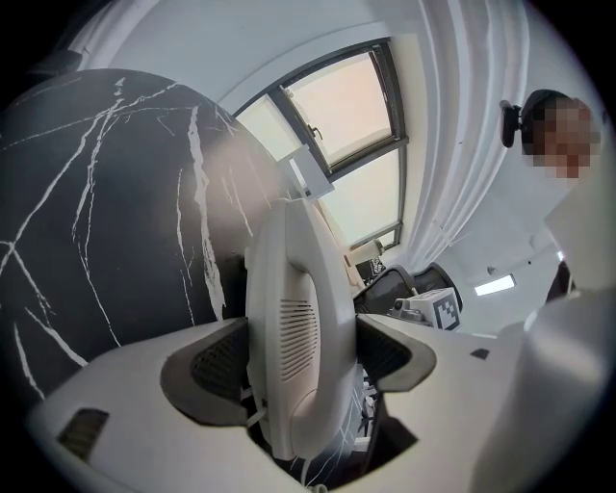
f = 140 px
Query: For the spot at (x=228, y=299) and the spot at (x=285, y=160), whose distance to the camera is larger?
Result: the spot at (x=285, y=160)
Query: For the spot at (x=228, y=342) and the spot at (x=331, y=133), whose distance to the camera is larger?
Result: the spot at (x=331, y=133)
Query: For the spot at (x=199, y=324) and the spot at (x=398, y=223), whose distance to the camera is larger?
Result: the spot at (x=398, y=223)
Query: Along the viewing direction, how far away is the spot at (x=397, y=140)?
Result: approx. 105.9 cm
